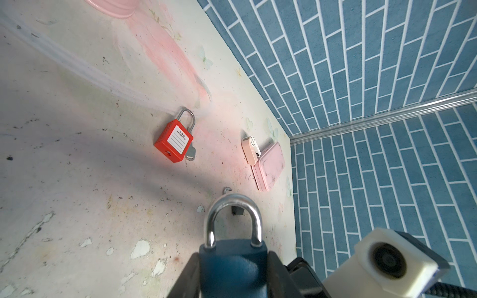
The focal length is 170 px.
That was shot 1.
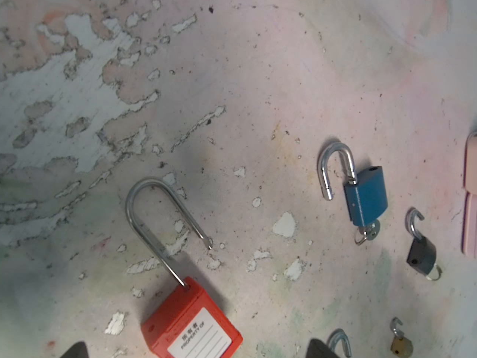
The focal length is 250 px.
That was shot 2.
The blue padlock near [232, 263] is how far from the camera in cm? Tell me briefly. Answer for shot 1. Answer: Looks like 8.4cm.
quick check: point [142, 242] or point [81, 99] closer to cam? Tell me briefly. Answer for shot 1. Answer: That's point [81, 99].
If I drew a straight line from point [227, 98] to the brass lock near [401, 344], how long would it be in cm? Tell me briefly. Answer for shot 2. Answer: ~30.8cm
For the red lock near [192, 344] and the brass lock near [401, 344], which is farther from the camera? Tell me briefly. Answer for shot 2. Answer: The brass lock is the farther one.
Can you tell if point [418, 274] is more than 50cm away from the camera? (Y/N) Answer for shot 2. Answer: N
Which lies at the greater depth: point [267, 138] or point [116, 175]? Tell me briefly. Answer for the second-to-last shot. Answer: Point [267, 138] is deeper.
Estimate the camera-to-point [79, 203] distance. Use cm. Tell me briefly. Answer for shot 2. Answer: Maybe 10.8cm.
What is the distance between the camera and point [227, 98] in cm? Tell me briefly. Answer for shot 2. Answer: Somewhere near 15.6cm.
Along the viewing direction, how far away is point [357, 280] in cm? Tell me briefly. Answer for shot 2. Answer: 24.6cm from the camera.
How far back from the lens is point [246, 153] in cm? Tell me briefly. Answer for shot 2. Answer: 16.6cm, roughly.
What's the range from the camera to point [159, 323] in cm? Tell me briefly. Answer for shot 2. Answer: Estimated at 12.1cm.
